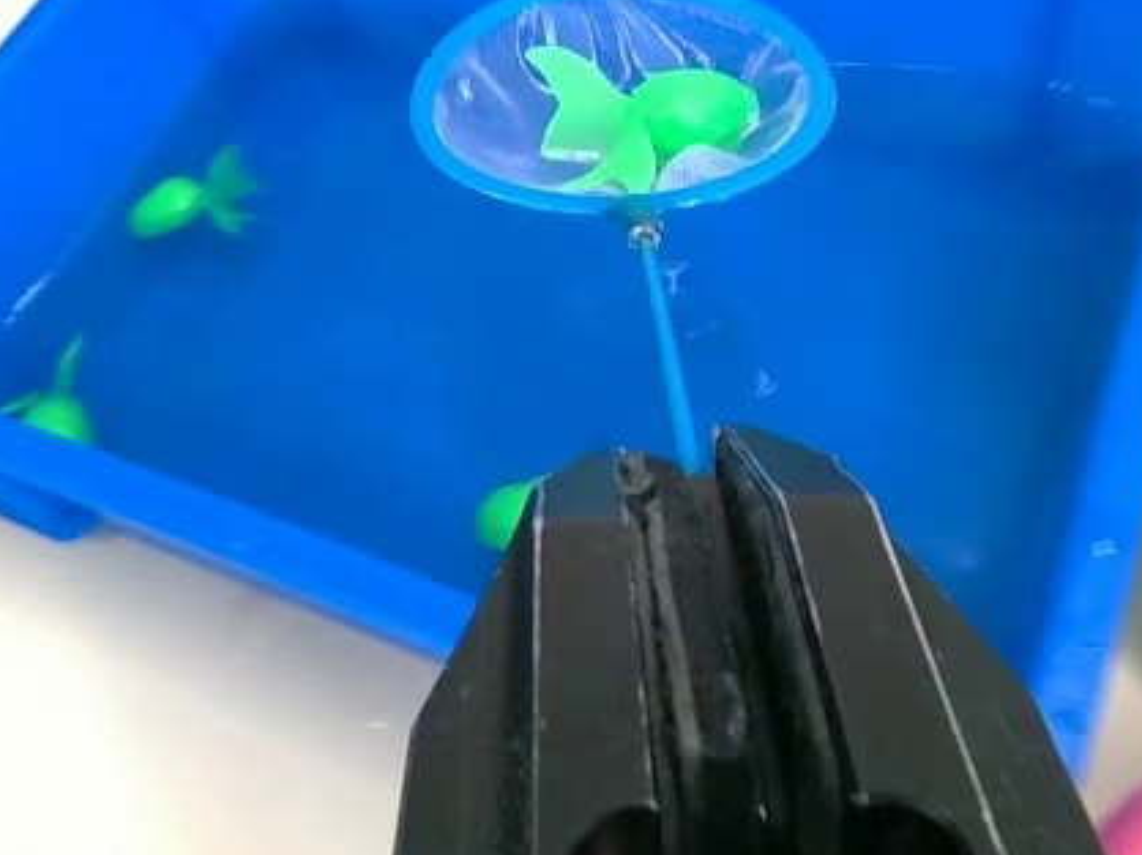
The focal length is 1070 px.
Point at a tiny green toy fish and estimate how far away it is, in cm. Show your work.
Position in the image: (178, 198)
Opposite edges: (142, 238), (253, 179)
Apparent size = √((253 − 142)² + (238 − 179)²) = 126 px
Real size ≈ 3.7 cm
Depth = focal length × real size / apparent size = 1070 × 3.7 / 126 = 31.4 cm
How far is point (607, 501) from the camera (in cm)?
7.6
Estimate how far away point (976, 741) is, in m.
0.058
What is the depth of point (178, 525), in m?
0.215
